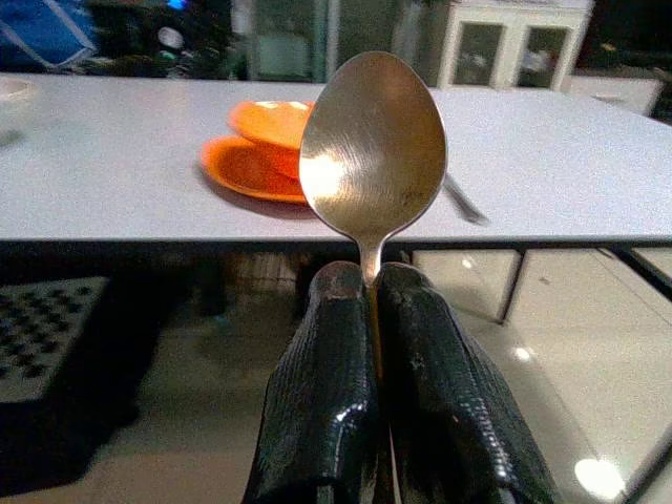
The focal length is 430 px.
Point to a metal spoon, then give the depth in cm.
[373, 146], 12 cm
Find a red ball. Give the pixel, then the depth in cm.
Not found
